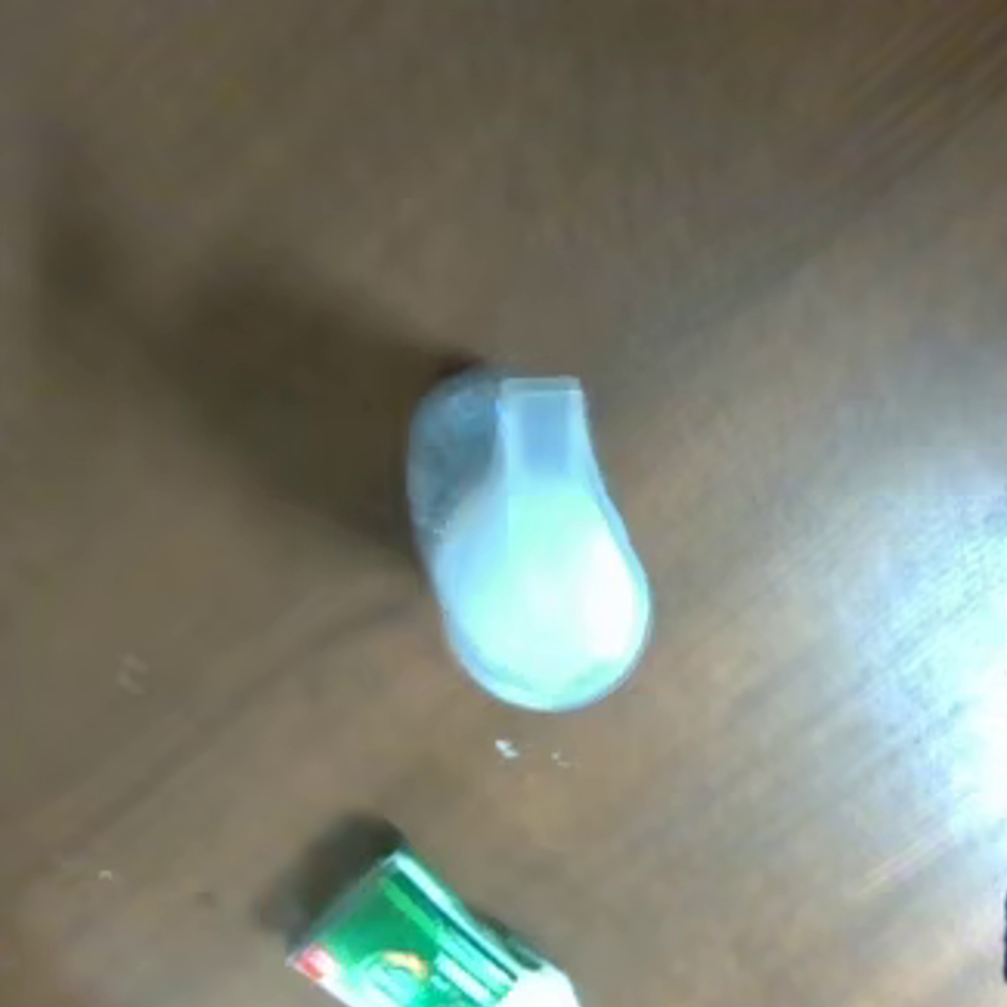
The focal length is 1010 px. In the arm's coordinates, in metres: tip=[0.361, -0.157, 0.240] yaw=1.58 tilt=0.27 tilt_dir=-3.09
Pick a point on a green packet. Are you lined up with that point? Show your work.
Green packet: pixel (447, 986)
Going straight down, the gripper lands at: (462, 542)
Error right in the image ≈ -0.003 m
Error up in the image ≈ -0.147 m
Image right, in the arm's axes = (cos(yaw), sin(yaw)) = (cos(1.58), sin(1.58)) = (-0.009, 1.000)
Image up, in the arm's axes = (-sin(yaw), cos(yaw)) = (-1.000, -0.009)
Move = error right * image right + error up * image up = -0.003 * (-0.009, 1.000) + (-0.147) * (-1.000, -0.009) = (0.147, -0.002) m
New position = tip + move = (0.361, -0.157) + (0.147, -0.002) = (0.508, -0.159) m
Distance to move = sqrt(0.147^2 + (-0.002)^2) = 0.147 m
Lined up (within 0.02 m)? 0.147 >= 0.02, so no
